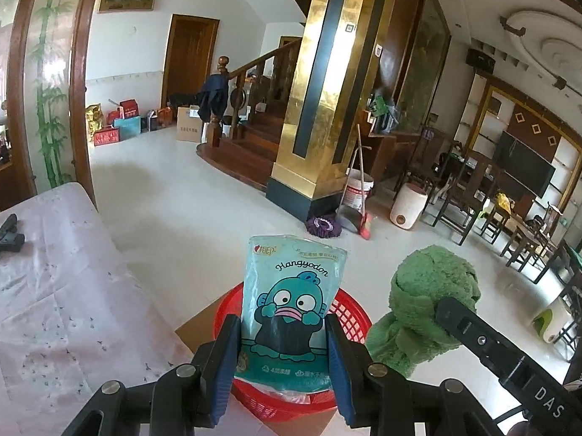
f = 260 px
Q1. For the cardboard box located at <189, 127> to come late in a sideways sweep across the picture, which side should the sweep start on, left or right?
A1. Right

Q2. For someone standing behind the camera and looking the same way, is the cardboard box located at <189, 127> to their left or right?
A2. Left

